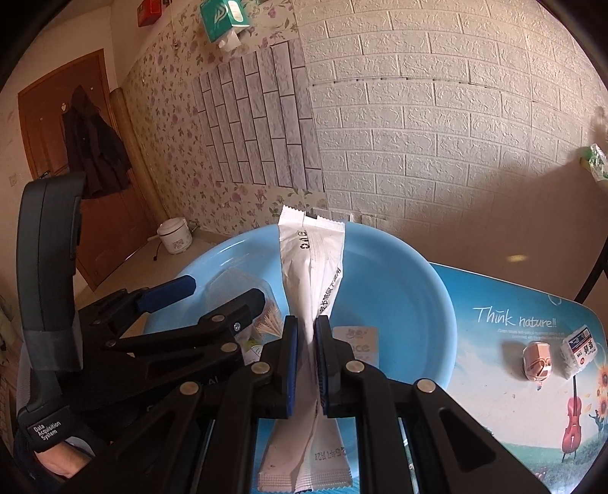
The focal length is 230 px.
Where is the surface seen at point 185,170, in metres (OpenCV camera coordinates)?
(-0.764, -0.578, 1.267)

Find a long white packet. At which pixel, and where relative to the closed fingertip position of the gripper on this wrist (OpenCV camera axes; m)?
(312,262), offset (0.003, -0.036, 0.002)

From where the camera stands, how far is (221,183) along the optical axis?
1.155 meters

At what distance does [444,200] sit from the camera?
61.4cm

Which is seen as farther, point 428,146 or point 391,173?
point 391,173

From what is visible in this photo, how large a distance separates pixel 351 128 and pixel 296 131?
210mm

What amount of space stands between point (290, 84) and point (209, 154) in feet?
2.057

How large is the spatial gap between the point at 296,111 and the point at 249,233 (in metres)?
0.649

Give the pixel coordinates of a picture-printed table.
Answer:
(532, 418)

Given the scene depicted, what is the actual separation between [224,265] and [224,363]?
0.598 feet

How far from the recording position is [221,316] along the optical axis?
11.5 centimetres

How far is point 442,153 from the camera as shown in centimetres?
53.2

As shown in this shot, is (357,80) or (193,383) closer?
(193,383)

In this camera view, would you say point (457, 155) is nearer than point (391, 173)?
Yes

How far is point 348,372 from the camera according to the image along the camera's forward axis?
74 mm

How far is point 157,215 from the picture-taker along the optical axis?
1767mm

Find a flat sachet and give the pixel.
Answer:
[355,342]

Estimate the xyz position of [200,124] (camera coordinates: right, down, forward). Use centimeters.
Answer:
(-53.5, -70.1, 95.1)

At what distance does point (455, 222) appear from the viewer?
24.91 inches

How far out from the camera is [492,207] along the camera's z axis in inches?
20.57

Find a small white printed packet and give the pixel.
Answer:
(580,350)
